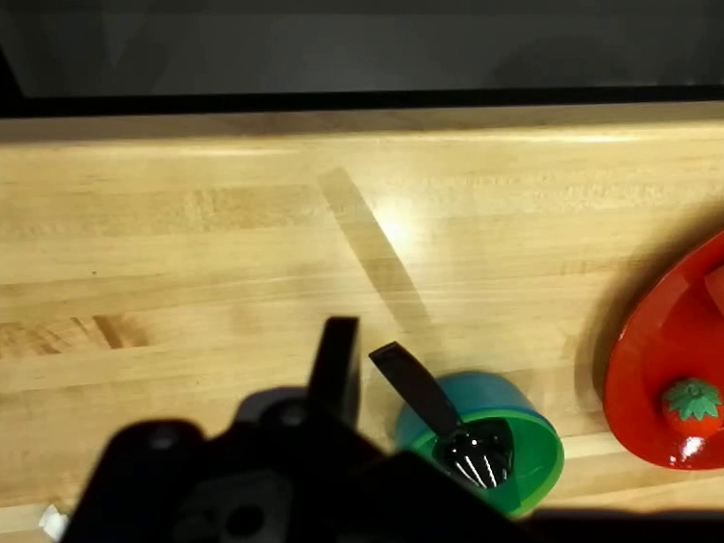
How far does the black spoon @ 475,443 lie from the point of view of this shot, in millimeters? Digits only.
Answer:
456
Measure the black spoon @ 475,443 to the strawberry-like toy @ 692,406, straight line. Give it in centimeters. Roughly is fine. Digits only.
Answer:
18
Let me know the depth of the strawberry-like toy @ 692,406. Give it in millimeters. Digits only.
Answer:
529
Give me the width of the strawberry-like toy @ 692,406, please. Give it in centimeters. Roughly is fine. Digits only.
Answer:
5
